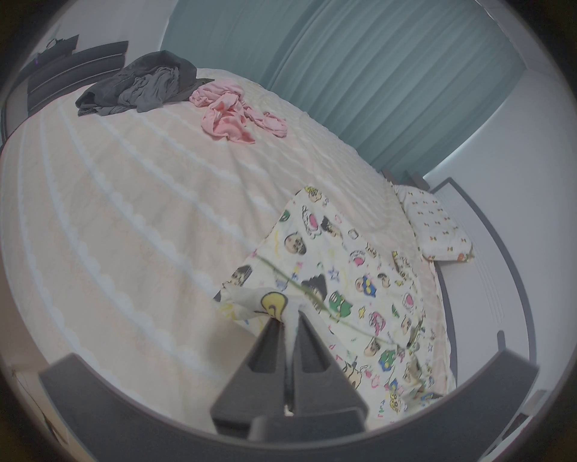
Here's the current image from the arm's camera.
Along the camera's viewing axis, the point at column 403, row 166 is 1270 millimetres out.
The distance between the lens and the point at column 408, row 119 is 933 millimetres.
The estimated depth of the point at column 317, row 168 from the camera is 436 millimetres.
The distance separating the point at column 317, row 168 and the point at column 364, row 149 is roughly 1189 millimetres.
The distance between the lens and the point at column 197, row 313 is 137 millimetres.
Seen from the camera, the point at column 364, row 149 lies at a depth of 1265 millimetres.
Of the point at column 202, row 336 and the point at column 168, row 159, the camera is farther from the point at column 168, row 159.
